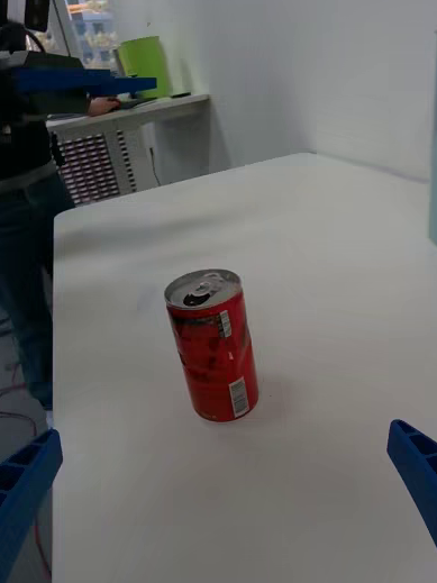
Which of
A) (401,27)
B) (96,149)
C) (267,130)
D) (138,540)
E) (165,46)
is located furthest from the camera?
(96,149)

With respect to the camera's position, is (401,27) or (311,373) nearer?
(311,373)

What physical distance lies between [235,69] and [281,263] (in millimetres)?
1018

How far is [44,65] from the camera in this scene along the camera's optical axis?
1.635ft

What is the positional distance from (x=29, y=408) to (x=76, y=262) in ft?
4.348

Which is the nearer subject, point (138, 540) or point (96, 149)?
point (138, 540)

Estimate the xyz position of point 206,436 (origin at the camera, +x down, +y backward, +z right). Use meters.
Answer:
(0.104, -0.312, -0.009)

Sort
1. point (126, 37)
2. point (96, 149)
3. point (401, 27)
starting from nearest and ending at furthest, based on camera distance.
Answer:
point (401, 27) → point (126, 37) → point (96, 149)

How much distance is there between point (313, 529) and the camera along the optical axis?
0.236 m

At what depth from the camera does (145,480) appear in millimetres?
285

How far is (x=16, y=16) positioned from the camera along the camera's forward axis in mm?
522

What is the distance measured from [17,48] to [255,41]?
80.8cm

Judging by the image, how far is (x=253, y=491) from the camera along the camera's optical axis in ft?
0.866

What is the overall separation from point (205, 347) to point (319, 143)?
85.8cm

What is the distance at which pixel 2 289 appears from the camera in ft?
4.307

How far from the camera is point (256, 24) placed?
44.64 inches

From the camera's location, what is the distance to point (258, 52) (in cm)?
116.7

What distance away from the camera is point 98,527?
259 mm

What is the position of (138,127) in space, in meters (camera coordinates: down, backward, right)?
(-0.622, -1.707, -0.303)

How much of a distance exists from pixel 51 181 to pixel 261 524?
1.202 m

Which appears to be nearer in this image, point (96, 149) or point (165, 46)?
point (165, 46)

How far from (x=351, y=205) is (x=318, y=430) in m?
0.475

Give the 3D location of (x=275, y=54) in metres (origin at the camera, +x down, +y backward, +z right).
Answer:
(-0.572, -1.087, 0.138)
